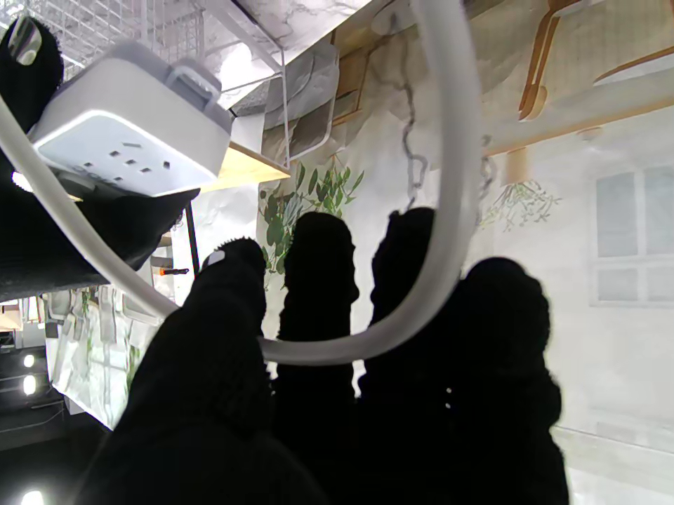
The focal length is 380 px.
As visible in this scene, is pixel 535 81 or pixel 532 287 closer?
pixel 532 287

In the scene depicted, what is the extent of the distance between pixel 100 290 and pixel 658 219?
2.316 metres

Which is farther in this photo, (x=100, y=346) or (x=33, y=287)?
(x=100, y=346)

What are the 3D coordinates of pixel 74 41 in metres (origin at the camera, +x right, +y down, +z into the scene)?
(-0.342, -0.275, 0.478)

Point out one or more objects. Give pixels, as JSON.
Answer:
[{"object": "cord", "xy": [357, 344]}]

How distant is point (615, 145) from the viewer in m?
0.477

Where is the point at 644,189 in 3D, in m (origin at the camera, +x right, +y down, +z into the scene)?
(0.334, -0.069, 0.448)

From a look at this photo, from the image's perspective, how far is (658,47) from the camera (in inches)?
18.45

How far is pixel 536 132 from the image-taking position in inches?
21.47

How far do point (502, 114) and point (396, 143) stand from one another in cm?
19.1

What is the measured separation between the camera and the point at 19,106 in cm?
13.5

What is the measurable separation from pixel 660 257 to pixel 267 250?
78.5 centimetres

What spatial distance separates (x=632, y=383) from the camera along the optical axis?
1.383ft

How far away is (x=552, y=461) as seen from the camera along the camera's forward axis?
0.274 ft

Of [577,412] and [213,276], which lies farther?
[577,412]

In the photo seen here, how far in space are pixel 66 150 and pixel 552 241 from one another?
521 mm

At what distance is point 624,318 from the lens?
17.19 inches

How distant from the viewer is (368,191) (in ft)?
2.483
